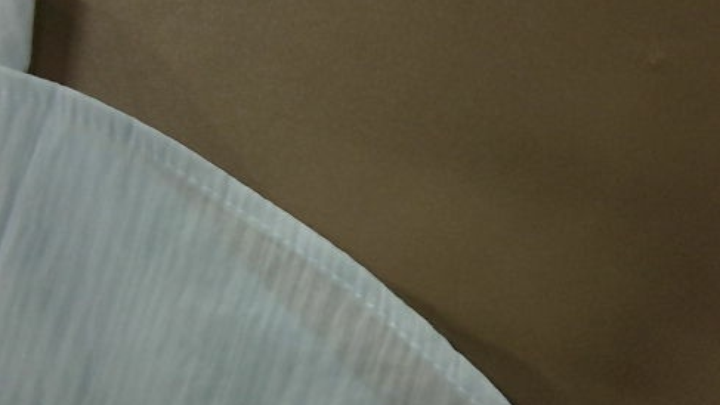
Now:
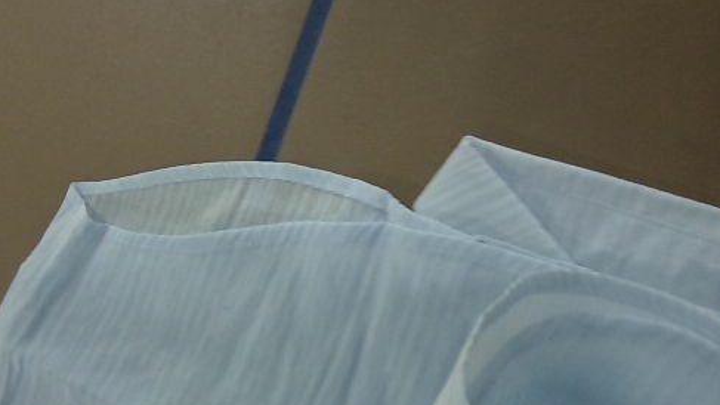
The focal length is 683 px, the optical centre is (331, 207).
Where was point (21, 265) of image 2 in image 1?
out of view
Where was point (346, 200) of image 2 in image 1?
out of view
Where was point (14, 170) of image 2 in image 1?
out of view
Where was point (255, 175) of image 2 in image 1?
out of view
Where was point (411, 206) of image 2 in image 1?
out of view
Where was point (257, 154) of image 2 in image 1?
out of view
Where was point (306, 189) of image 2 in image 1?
out of view
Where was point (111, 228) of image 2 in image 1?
out of view
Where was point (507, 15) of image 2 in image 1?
out of view
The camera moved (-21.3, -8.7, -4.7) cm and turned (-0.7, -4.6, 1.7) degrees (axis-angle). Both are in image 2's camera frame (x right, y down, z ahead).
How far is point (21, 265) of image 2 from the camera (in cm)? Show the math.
Same point in image 1: out of view, so can't triangulate
Depth by eye: about 35.3 cm
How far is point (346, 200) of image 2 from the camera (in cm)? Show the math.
Same point in image 1: out of view, so can't triangulate
Depth by eye: about 29.8 cm
